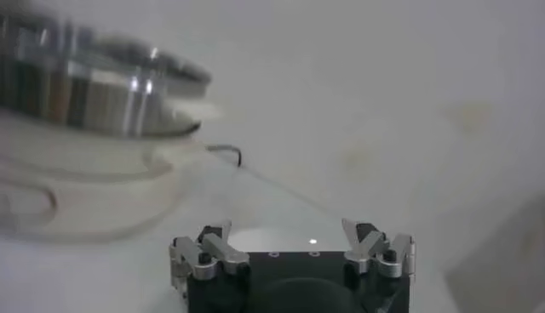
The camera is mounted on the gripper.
### i need the depth for the surface at (301, 157)
A: 64.5 cm
B: 104.8 cm
A

### ok so the surface at (193, 197) and the surface at (264, 70), which one is further away from the camera in this shot
A: the surface at (264, 70)
B: the surface at (193, 197)
A

### Is the surface at (282, 239) nearer the camera than the surface at (134, 296) is?
A: No
B: Yes
A

